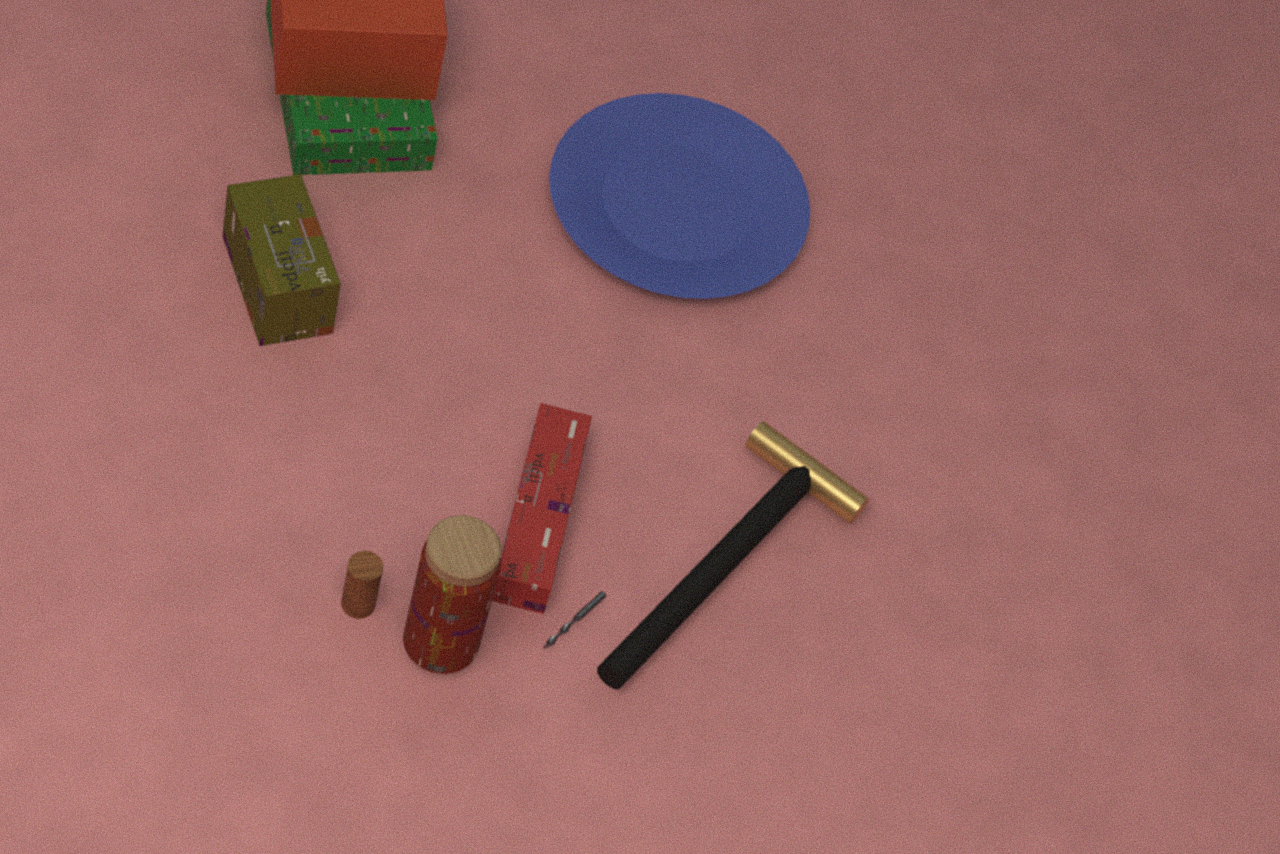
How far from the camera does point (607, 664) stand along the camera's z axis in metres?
2.140

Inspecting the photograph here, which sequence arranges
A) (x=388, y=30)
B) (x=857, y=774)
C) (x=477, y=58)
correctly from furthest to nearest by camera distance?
1. (x=477, y=58)
2. (x=388, y=30)
3. (x=857, y=774)

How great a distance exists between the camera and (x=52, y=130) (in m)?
2.375

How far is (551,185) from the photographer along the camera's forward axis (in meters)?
2.422

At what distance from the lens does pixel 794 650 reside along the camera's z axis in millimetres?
2208

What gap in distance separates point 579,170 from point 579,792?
612 mm

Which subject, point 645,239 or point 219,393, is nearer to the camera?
point 219,393

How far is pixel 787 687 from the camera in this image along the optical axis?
7.173 feet

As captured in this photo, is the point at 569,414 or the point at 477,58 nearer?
the point at 569,414

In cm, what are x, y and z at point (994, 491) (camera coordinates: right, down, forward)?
(30.0, 5.5, 233.7)

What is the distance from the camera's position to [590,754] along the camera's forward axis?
2.119 m

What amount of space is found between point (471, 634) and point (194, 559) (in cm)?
23.5

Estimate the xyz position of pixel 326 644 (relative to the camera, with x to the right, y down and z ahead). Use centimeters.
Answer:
(-24.2, 16.8, 213.2)

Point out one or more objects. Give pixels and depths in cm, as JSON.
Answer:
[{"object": "jar", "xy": [452, 594], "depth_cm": 203.6}]

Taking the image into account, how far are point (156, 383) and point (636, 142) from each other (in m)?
0.508

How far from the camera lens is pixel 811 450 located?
2.326m

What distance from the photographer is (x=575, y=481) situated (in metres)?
2.217

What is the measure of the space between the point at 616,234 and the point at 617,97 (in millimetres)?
167
